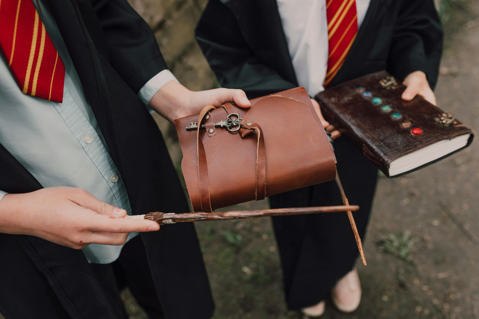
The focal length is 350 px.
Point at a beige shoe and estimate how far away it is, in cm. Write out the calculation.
Pixel: (347, 292)
Opposite edges: (342, 311), (353, 269)
Size in the image = sqrt((353 - 342)^2 + (311 - 269)^2) = 43 px
Actual size: about 10.7 cm
Distance = focal length * actual size / size in the image = 350 * 10.7 / 43 = 87.1 cm
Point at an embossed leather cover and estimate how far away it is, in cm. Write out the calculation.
Pixel: (239, 153)
Opposite edges: (182, 169), (325, 134)
Size in the image = sqrt((325 - 182)^2 + (169 - 134)^2) = 147 px
Actual size: about 18.5 cm
Distance = focal length * actual size / size in the image = 350 * 18.5 / 147 = 44.0 cm
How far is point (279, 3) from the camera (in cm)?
53.6
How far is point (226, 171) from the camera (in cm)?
42.6
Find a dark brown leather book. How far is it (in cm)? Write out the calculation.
Pixel: (392, 124)
Opposite edges: (319, 93), (460, 149)
Size in the image = sqrt((460 - 319)^2 + (149 - 93)^2) = 152 px
Actual size: about 23.0 cm
Distance = focal length * actual size / size in the image = 350 * 23.0 / 152 = 53.0 cm
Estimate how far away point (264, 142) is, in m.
0.432
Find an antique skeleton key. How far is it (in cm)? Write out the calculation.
Pixel: (222, 123)
Opposite edges: (186, 127), (242, 120)
Size in the image = sqrt((242 - 186)^2 + (127 - 120)^2) = 56 px
Actual size: about 7.2 cm
Distance = focal length * actual size / size in the image = 350 * 7.2 / 56 = 45.0 cm
